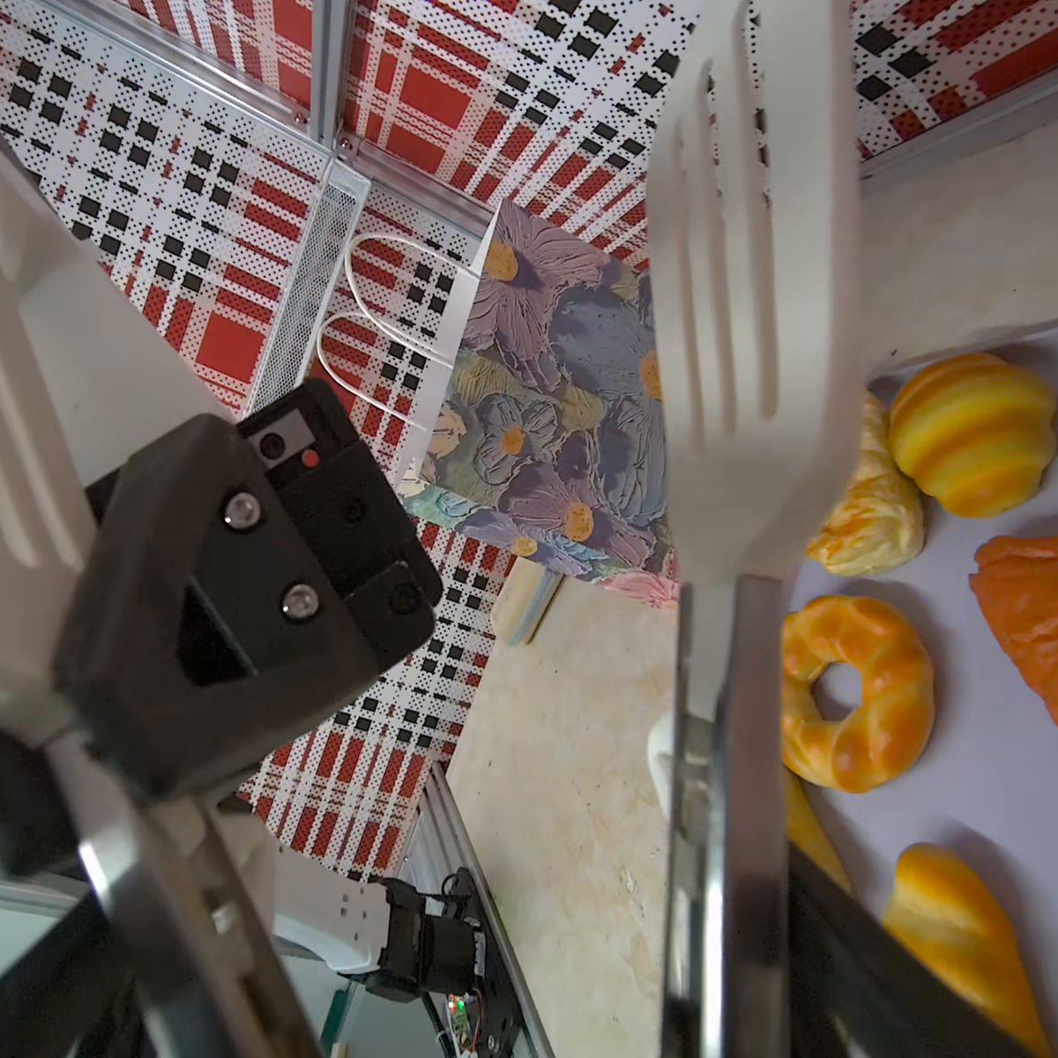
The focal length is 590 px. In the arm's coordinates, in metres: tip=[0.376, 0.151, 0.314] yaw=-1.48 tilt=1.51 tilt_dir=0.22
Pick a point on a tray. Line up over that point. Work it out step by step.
Tray: pixel (1001, 795)
Where the gripper would land: (445, 854)
Gap right in the picture ≈ -0.023 m (measured parallel to the ground, though from here the point appears right of the landing spot)
Gap up in the picture ≈ 0.103 m
Picture right, in the arm's axes = (cos(yaw), sin(yaw)) = (cos(-1.48), sin(-1.48)) = (0.091, -0.996)
Picture up, in the arm's axes = (-sin(yaw), cos(yaw)) = (0.996, 0.091)
Move = gap right × picture right + gap up × picture up = -0.023 × (0.091, -0.996) + 0.103 × (0.996, 0.091) = (0.100, 0.032) m
New position = tip + move = (0.376, 0.151) + (0.100, 0.032) = (0.476, 0.183) m
Distance to move = √(0.100² + 0.032²) = 0.105 m
Lined up already (within 0.02 m)? 0.105 ≥ 0.02, so no
